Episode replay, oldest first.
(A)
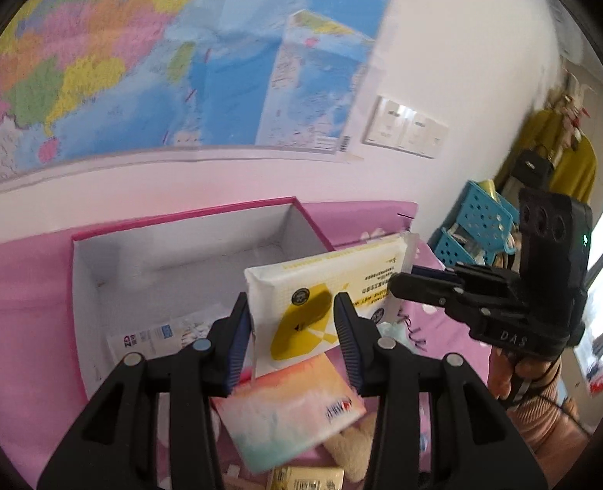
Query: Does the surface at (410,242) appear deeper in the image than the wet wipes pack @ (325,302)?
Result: yes
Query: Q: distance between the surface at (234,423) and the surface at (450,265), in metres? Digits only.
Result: 0.901
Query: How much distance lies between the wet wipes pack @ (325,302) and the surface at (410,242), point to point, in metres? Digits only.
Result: 0.080
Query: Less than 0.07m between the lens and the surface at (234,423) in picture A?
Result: no
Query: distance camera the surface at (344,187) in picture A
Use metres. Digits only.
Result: 0.412
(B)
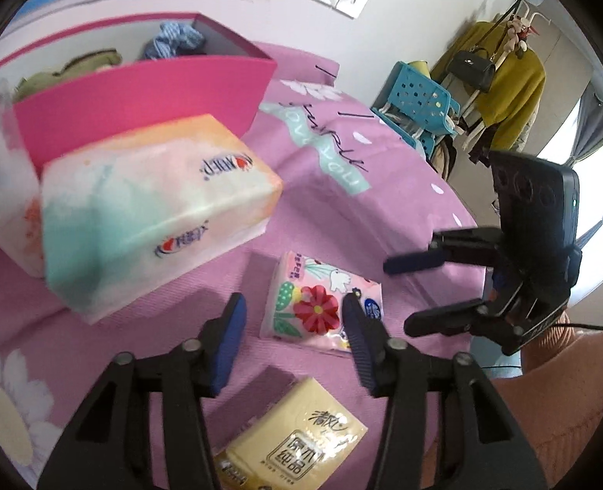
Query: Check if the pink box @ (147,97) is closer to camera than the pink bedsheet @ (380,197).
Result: yes
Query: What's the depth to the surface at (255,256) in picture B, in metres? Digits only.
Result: 0.158
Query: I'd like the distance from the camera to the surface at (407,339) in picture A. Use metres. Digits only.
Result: 0.316
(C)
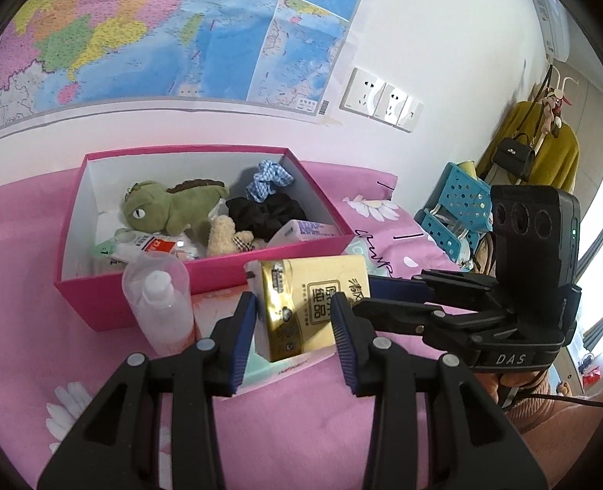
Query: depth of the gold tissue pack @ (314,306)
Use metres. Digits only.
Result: 0.119
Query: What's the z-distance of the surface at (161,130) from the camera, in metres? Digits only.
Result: 0.275
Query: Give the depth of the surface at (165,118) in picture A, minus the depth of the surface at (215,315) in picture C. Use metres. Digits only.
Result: 0.031
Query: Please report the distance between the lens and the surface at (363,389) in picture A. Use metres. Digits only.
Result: 0.067
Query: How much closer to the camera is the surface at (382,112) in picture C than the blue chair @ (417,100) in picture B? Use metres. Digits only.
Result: 0.191
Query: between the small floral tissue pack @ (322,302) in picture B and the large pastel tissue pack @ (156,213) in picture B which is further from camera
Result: small floral tissue pack
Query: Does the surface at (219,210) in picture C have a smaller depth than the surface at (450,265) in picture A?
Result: yes
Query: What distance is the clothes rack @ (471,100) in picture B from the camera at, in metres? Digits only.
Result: 0.697
